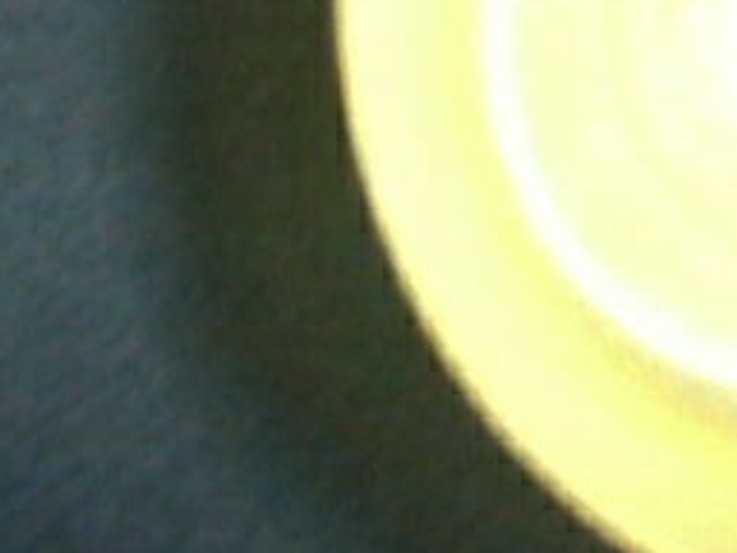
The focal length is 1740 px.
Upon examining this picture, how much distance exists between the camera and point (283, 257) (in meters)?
0.201

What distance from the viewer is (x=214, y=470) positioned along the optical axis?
20.1 cm

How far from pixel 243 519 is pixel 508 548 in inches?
1.20

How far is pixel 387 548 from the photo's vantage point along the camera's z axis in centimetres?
20.2

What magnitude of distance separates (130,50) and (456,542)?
0.223ft

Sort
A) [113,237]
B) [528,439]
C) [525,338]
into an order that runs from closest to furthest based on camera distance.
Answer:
[528,439] → [525,338] → [113,237]

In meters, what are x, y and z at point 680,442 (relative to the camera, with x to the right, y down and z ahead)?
(0.033, 0.017, 0.187)

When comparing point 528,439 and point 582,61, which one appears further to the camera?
point 582,61

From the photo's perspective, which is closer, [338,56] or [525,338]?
[525,338]

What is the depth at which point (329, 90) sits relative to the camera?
20.1 centimetres

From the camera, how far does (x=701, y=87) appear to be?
7.93 inches

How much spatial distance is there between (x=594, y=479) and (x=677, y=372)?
4.1 centimetres

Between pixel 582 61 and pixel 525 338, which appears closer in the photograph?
pixel 525 338

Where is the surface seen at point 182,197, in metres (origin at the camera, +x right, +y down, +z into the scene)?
(-0.021, -0.009, 0.200)

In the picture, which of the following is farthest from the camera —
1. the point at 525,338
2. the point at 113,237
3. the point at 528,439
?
the point at 113,237

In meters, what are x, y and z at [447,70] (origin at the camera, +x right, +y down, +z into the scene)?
(0.009, -0.023, 0.192)

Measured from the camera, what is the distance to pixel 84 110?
200mm

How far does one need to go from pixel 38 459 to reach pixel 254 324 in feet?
0.096

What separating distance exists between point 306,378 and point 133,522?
0.085 ft

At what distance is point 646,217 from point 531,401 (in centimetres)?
4.3

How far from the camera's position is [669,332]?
20.1 centimetres

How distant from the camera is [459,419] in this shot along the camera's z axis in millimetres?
202

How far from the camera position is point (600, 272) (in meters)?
0.201
